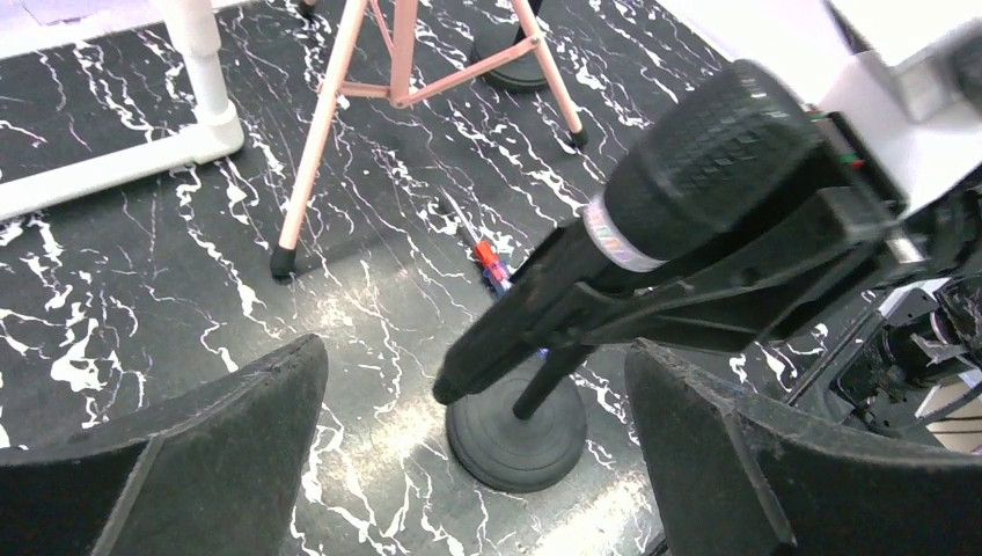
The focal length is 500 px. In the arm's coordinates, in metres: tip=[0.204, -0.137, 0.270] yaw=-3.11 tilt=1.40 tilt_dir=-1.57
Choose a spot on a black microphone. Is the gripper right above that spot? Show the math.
Black microphone: at (713, 156)
Going straight down, the gripper lands at: (405, 477)
Offset right in the picture ≈ 0.062 m
Offset up in the picture ≈ 0.045 m
Picture right, in the arm's axes = (cos(yaw), sin(yaw)) = (cos(-3.11), sin(-3.11)) = (-1.000, -0.032)
Picture up, in the arm's axes = (-sin(yaw), cos(yaw)) = (0.032, -1.000)
Move = offset right * picture right + offset up * picture up = 0.062 * (-1.000, -0.032) + 0.045 * (0.032, -1.000) = (-0.061, -0.047) m
Goal = tip + move = (0.204, -0.137) + (-0.061, -0.047) = (0.143, -0.184) m
Distance to move = sqrt((-0.061)^2 + (-0.047)^2) = 0.077 m
Lined up (within 0.02 m)? 0.077 >= 0.02, so no
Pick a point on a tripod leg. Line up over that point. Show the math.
Tripod leg: at (284, 251)
Going straight down, the gripper lands at: (405, 477)
Offset right in the picture ≈ -0.114 m
Offset up in the picture ≈ 0.167 m
Picture right, in the arm's axes = (cos(yaw), sin(yaw)) = (cos(-3.11), sin(-3.11)) = (-1.000, -0.032)
Picture up, in the arm's axes = (-sin(yaw), cos(yaw)) = (0.032, -1.000)
Move = offset right * picture right + offset up * picture up = -0.114 * (-1.000, -0.032) + 0.167 * (0.032, -1.000) = (0.119, -0.163) m
Goal = tip + move = (0.204, -0.137) + (0.119, -0.163) = (0.323, -0.300) m
Distance to move = sqrt(0.119^2 + (-0.163)^2) = 0.202 m
Lined up already (within 0.02 m)? 0.202 >= 0.02, so no
